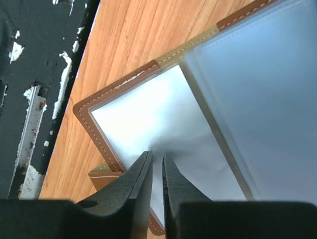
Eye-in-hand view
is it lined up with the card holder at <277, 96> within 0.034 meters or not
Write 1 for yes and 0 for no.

0

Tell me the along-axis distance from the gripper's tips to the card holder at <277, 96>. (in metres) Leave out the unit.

0.016

